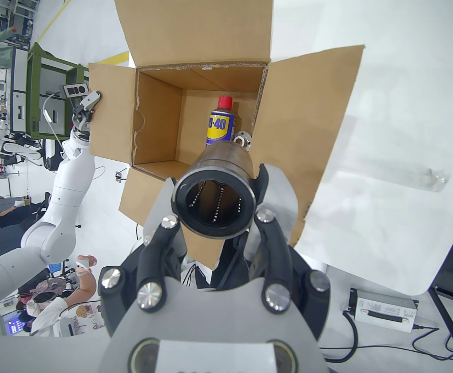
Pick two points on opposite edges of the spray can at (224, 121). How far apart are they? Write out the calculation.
Real span: about 6.1 cm
Opposite edges: (209, 120), (234, 123)
Span in pixels = sqrt((234 - 209)^2 + (123 - 120)^2) = 25 px
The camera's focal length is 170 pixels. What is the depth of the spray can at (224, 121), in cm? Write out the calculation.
Depth = focal length * real span / span in pixels = 170 * 6.1 / 25 = 41.5 cm
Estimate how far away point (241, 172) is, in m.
0.103
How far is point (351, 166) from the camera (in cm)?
32.4
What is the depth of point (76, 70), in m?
1.380
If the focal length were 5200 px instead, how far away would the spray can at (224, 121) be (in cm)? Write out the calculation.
Depth = focal length * real span / span in pixels = 5200 * 6.1 / 25 = 1268.8 cm
